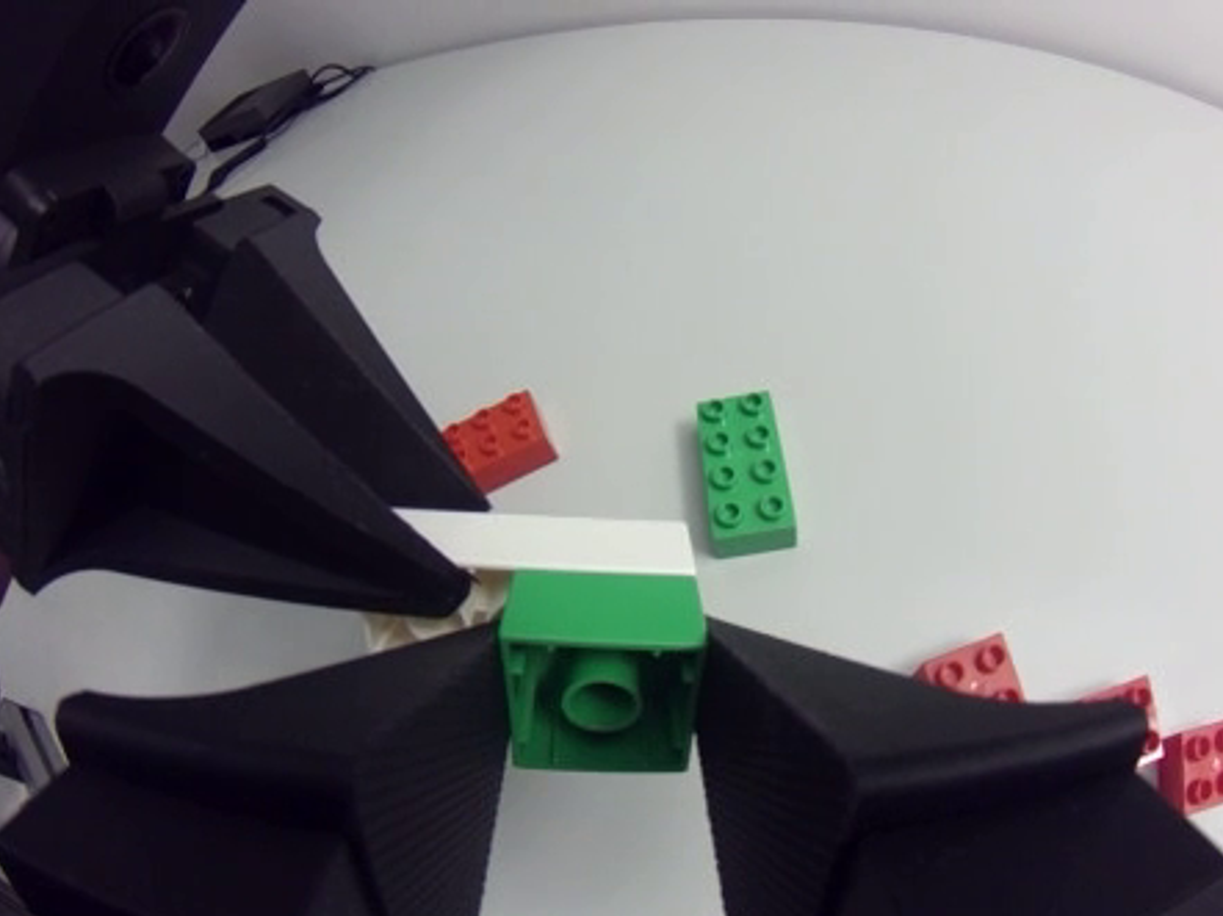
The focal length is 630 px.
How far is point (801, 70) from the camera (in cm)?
43.7
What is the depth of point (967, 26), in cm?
43.4
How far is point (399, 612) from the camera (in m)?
0.106
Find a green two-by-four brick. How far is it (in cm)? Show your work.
Position in the image: (745, 474)
Edge pixels: (702, 480), (785, 470)
Apparent size = √((785 − 702)² + (480 − 470)²) = 84 px
Actual size ≈ 3.1 cm
Depth = focal length × actual size / apparent size = 630 × 3.1 / 84 = 23.2 cm
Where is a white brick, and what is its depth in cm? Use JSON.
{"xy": [557, 543], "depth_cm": 11.8}
